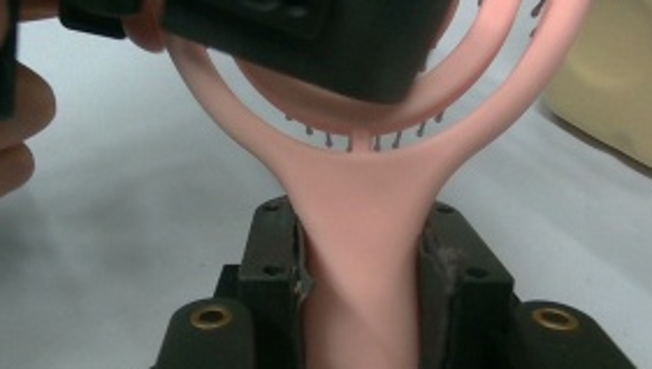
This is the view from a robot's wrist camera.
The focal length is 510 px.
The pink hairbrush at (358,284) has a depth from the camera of 8.5 centimetres.
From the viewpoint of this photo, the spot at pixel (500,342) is 7.4 centimetres away.
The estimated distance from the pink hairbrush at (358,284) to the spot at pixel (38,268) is 17.7 centimetres.
